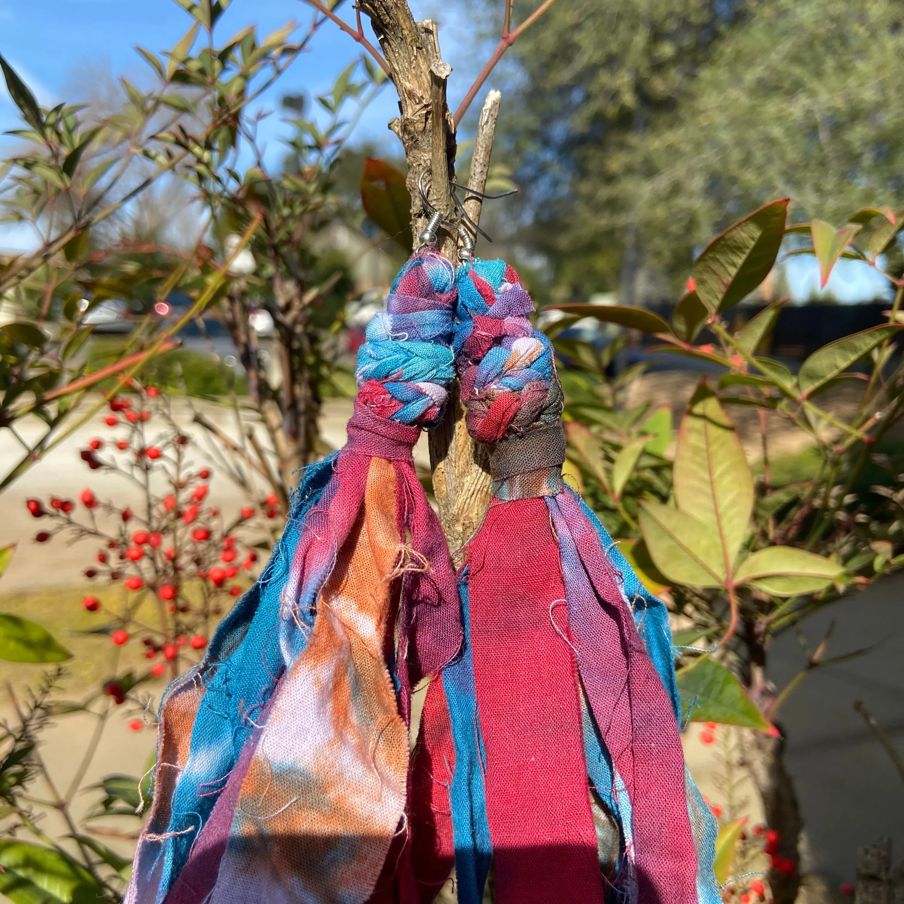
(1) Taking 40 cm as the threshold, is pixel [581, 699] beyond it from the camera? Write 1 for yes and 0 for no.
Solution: 0
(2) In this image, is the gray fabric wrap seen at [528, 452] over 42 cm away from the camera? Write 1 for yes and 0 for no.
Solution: 0
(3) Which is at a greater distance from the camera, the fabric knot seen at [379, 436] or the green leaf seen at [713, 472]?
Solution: green leaf
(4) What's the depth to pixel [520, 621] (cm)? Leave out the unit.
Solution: 23.9
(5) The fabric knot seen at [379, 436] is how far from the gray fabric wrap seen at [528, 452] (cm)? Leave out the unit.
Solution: 3.1
